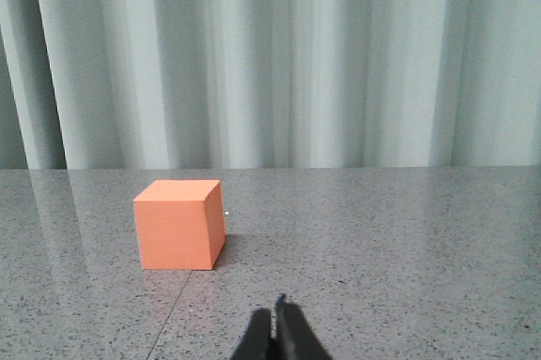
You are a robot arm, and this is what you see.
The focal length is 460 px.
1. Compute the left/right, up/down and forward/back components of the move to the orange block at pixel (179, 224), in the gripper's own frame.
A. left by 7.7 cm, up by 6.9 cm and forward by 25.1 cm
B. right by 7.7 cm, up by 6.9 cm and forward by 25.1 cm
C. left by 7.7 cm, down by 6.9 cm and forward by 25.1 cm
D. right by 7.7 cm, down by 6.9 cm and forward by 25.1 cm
C. left by 7.7 cm, down by 6.9 cm and forward by 25.1 cm
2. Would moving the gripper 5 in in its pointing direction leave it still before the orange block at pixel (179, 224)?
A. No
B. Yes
B. Yes
